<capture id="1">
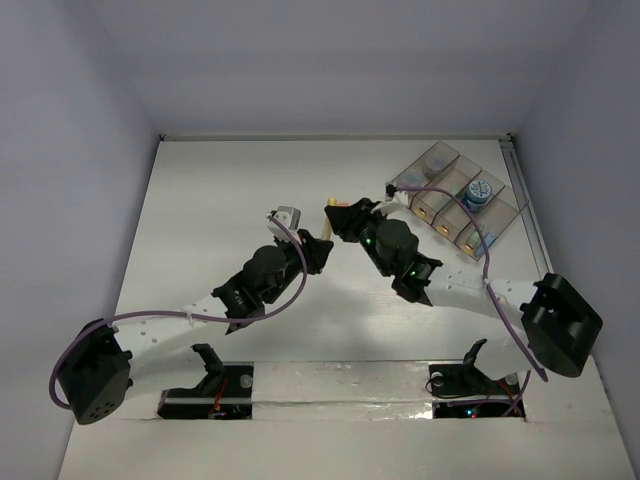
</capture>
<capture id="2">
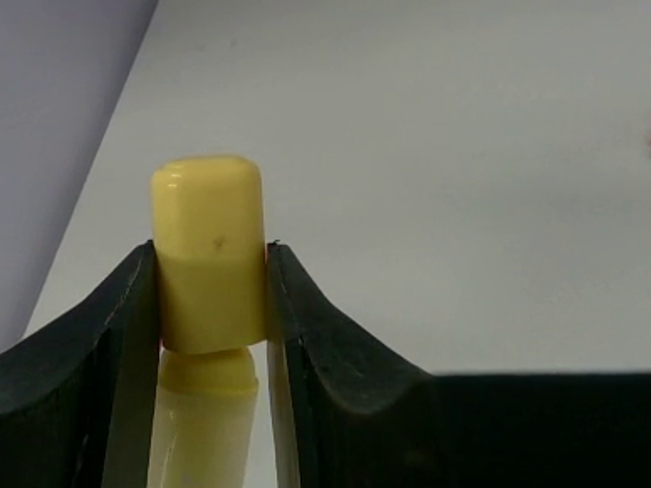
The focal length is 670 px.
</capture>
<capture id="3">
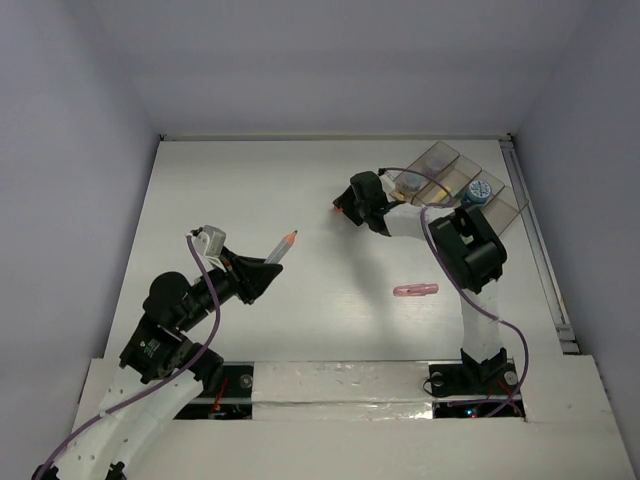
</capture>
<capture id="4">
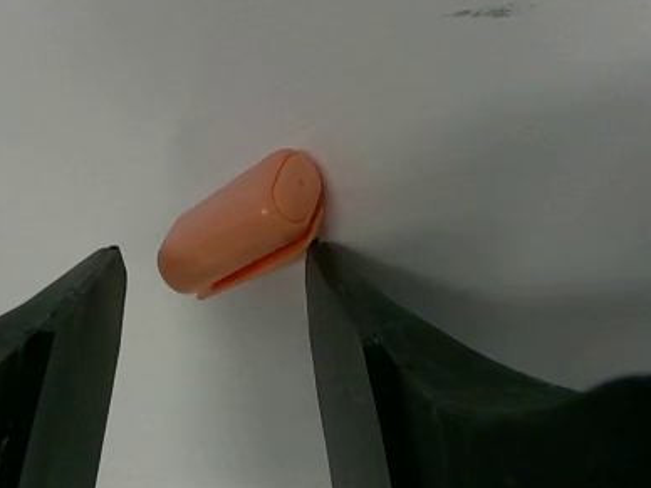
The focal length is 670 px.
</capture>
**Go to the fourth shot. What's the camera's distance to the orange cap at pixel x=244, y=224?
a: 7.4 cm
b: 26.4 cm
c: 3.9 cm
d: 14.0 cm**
d

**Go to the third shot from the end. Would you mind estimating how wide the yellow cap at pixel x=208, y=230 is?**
2.3 cm.

